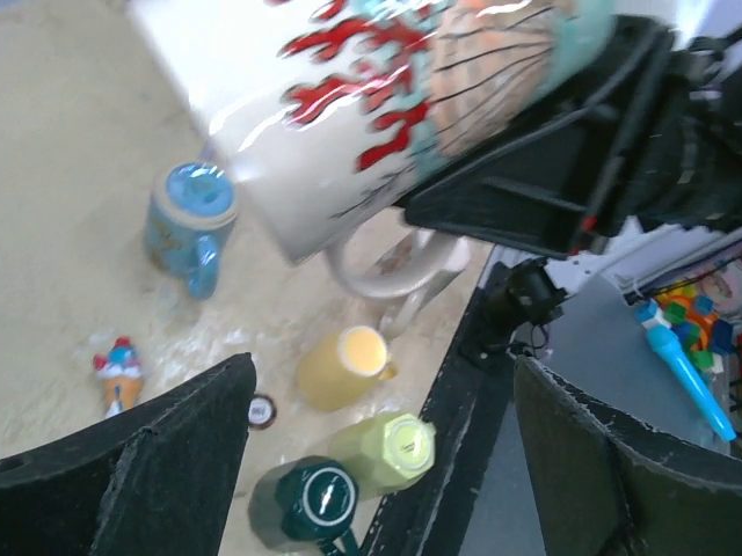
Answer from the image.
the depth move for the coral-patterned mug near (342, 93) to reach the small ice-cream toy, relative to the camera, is farther
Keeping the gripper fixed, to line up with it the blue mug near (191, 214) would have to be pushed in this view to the right.
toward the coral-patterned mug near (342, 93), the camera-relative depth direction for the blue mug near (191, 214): closer
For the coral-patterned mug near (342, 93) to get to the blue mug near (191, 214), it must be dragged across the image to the left.
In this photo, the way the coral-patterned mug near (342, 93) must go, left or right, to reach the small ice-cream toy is left.
